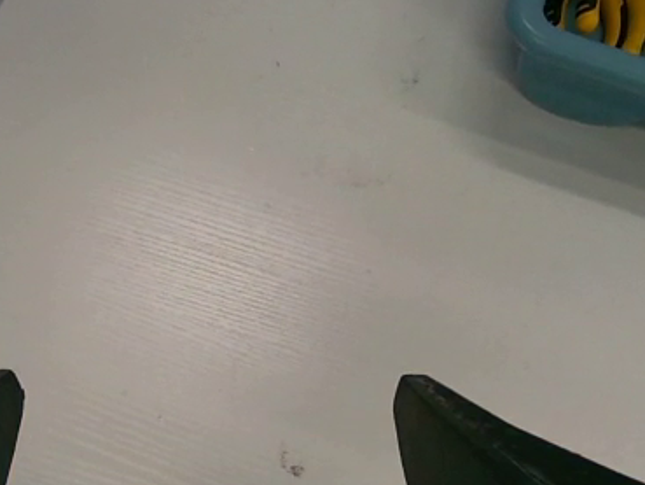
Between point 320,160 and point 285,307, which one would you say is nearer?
point 285,307

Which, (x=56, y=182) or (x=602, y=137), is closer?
(x=56, y=182)

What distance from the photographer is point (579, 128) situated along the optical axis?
496 mm

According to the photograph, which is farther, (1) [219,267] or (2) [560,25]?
(2) [560,25]

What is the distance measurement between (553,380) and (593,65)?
18.2 cm

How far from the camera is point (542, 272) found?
0.45 m

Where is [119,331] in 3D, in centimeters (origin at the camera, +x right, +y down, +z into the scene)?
(-12.1, 5.3, 39.5)

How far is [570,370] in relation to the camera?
1.421 ft

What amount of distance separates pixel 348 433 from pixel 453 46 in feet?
0.91

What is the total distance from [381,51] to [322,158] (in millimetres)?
93

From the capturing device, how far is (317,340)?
0.41 meters

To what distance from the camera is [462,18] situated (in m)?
0.51

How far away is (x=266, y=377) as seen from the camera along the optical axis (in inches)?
15.75

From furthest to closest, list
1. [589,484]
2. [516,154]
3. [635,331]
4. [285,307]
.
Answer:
[516,154] > [635,331] > [285,307] > [589,484]

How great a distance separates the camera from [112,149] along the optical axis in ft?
1.43

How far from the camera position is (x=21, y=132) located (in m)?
0.43

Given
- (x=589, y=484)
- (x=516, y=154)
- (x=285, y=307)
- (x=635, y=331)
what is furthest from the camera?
(x=516, y=154)

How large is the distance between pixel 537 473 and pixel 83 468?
334 mm

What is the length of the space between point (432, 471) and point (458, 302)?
318 mm

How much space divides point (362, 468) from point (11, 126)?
30.7 cm

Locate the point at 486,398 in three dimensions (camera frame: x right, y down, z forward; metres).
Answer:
(0.098, 0.094, 0.418)

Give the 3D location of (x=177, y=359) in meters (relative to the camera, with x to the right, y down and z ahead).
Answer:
(-0.086, 0.069, 0.395)

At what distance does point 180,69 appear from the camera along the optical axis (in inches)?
18.23
